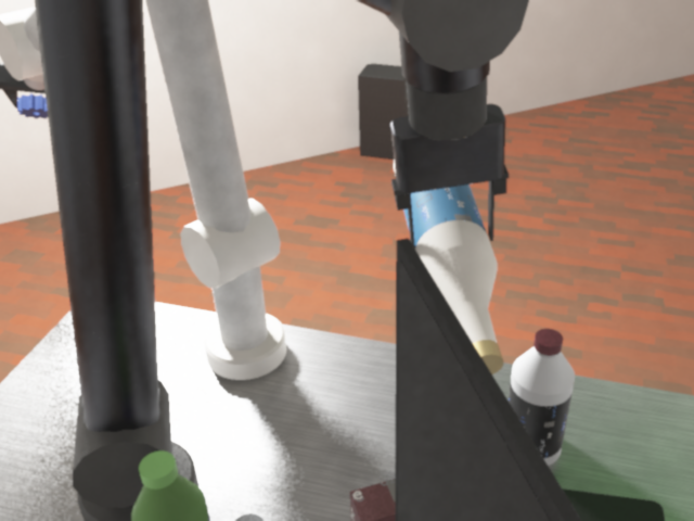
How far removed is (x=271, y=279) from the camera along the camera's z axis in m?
2.600

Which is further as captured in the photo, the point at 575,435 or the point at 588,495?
the point at 575,435

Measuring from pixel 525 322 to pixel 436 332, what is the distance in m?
2.026

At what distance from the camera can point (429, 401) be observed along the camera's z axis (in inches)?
17.67

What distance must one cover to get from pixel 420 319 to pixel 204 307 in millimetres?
2113

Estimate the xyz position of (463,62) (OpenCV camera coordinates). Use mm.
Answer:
(86, -146, 555)

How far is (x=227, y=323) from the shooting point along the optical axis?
0.987 meters

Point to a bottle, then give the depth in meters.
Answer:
(459,261), 0.706 meters

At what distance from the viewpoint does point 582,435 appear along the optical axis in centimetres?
90.9

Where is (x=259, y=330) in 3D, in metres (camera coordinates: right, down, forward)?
(-0.114, 0.092, 1.005)

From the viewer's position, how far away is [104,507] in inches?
32.08

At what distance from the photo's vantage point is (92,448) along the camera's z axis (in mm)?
740

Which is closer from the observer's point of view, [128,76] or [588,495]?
[128,76]

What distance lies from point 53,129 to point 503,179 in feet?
1.258

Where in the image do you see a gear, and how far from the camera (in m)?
(33, 106), 1.253 m

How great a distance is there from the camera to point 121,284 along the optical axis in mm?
659

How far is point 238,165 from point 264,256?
0.121 meters

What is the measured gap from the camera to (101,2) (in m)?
0.529

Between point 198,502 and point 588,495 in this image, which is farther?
point 588,495
